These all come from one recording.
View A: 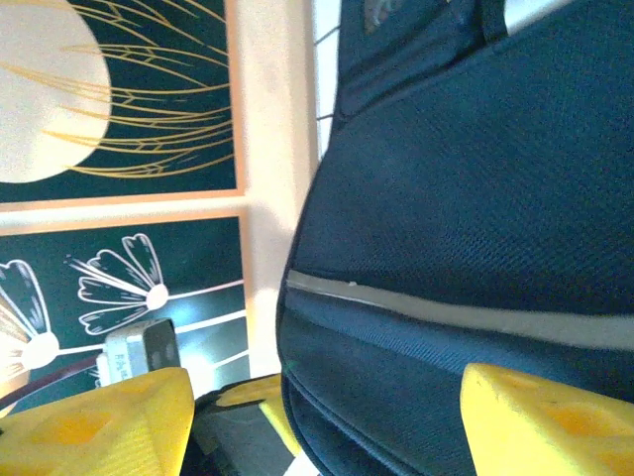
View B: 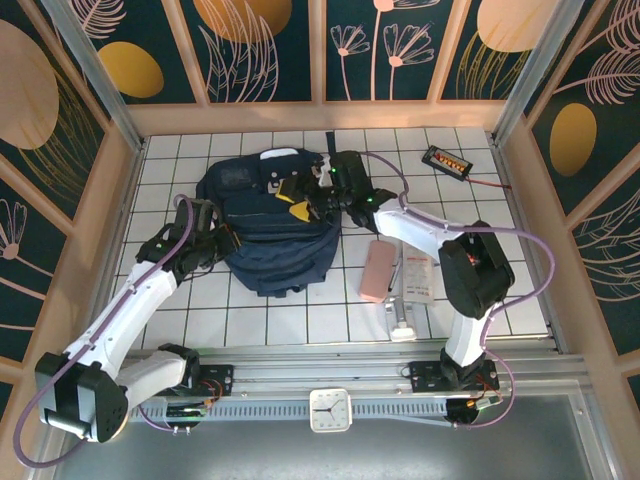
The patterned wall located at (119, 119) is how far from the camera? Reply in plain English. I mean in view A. Somewhere near 533 millimetres.
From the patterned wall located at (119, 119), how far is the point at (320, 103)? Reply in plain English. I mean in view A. I get 278 millimetres.
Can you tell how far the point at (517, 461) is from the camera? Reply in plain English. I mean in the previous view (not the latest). I'd estimate 68 millimetres.
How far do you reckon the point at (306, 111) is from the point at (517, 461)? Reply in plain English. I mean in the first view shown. That's roughly 593 millimetres.
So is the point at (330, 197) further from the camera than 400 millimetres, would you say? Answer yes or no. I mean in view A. no
